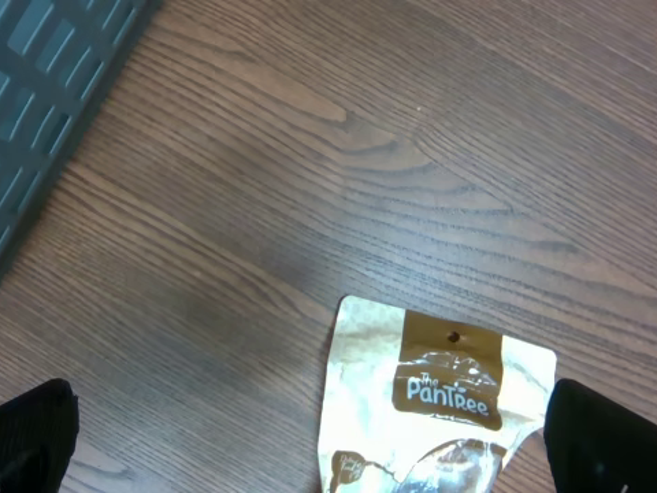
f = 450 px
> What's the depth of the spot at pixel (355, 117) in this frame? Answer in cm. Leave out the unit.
30.6
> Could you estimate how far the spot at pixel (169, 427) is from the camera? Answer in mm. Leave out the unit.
293
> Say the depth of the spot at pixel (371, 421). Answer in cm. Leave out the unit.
28.1
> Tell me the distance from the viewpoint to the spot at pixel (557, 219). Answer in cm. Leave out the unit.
31.8
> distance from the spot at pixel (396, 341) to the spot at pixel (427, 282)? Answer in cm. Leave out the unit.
4.6
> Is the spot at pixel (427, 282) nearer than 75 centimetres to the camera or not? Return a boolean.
True
